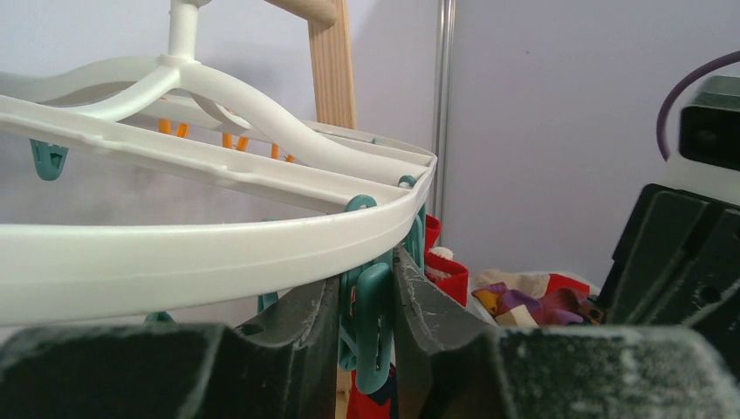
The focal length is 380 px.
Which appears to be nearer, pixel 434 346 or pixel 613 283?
pixel 434 346

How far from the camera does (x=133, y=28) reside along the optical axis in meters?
0.407

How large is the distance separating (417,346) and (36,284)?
66 millimetres

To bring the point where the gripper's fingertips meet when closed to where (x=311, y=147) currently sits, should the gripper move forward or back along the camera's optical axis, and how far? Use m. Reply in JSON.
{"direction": "forward", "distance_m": 0.068}

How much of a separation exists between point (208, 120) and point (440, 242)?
84.2cm

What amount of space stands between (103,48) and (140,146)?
1.085 ft

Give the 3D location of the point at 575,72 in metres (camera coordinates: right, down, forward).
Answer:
(0.399, -0.272, 0.729)

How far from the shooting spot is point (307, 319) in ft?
0.262

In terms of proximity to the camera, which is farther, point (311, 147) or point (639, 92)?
point (639, 92)

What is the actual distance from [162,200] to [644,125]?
79.8 cm

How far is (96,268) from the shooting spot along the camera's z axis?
64 millimetres

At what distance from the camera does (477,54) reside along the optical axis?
0.843 m

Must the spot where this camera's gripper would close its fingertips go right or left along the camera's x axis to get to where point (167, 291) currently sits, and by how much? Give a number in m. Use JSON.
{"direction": "left", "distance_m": 0.038}

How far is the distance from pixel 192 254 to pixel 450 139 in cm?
90.8

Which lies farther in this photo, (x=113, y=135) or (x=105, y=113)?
(x=105, y=113)

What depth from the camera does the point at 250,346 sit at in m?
0.043

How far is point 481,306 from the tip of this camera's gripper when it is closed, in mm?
582

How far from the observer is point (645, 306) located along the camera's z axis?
182 mm

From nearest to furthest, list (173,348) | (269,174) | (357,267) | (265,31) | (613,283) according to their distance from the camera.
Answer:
(173,348) → (357,267) → (269,174) → (613,283) → (265,31)

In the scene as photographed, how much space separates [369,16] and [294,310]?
0.710 meters

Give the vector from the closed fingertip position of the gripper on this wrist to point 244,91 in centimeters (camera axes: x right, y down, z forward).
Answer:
(-7.3, -8.8, 7.0)

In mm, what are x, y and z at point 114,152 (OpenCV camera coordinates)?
(-111, -25, 161)

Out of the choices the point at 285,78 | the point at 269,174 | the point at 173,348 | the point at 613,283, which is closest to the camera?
the point at 173,348

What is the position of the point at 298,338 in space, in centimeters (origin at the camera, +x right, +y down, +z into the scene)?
(-1.3, 2.3, 6.7)

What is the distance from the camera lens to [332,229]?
96mm

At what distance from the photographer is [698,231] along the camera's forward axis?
18.3 cm

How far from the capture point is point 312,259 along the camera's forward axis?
0.095 m
